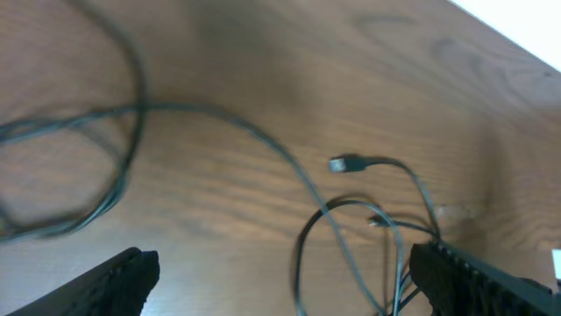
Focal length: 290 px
Which one is less deep in the scene, the spot at pixel [469, 86] or the spot at pixel [10, 146]?
Should be the spot at pixel [10, 146].

Which one is less deep in the scene, the spot at pixel [285, 267] or the spot at pixel [124, 32]?
Should be the spot at pixel [124, 32].

Which one is less deep in the scene, the spot at pixel [465, 80] or the spot at pixel [241, 111]?
Should be the spot at pixel [241, 111].

What's the depth of the spot at pixel [153, 301] in this frame?
The camera is 21.0 centimetres from the spot at pixel [153, 301].

Report the point-to-point distance between the spot at pixel [153, 301] and the spot at pixel [10, 146].
14.1 centimetres or so.

